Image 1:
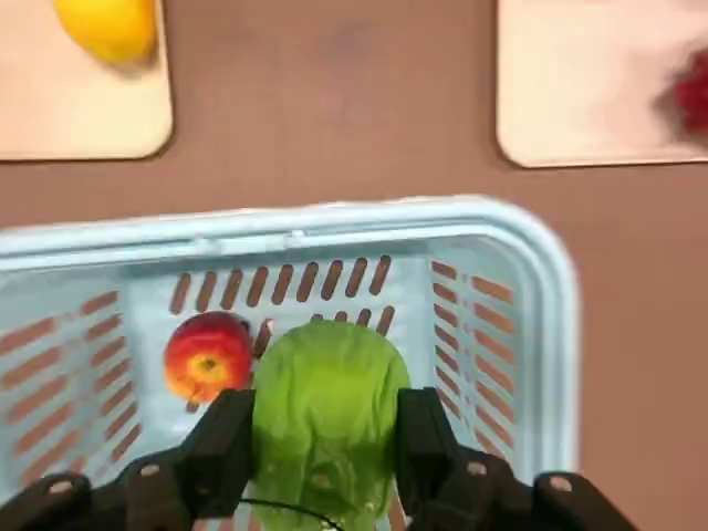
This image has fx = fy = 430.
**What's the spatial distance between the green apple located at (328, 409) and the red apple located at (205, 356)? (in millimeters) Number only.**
224

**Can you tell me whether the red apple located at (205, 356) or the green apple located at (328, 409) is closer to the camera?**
green apple

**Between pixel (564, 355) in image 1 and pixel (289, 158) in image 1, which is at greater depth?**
pixel (289, 158) in image 1

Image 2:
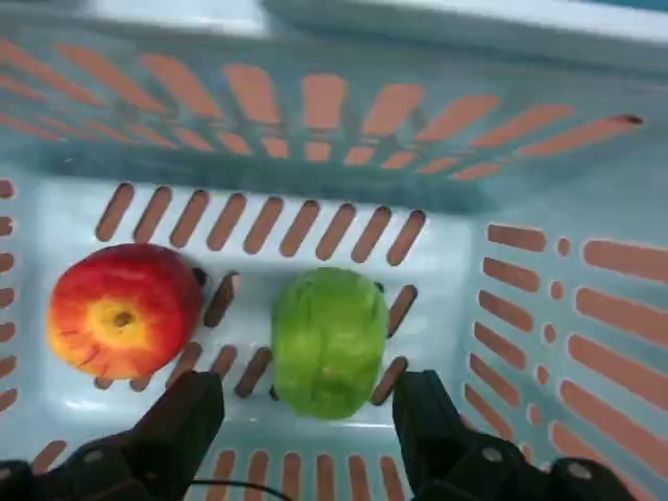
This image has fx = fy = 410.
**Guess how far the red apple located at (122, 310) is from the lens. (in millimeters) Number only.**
185

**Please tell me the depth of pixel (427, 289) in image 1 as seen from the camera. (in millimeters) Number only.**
384

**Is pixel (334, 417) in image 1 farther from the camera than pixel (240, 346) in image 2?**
No

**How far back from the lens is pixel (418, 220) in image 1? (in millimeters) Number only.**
202

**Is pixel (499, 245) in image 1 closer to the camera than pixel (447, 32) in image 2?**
No

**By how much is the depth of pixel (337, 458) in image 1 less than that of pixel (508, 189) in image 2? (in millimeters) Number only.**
80

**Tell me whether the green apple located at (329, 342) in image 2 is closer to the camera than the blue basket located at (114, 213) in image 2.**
Yes

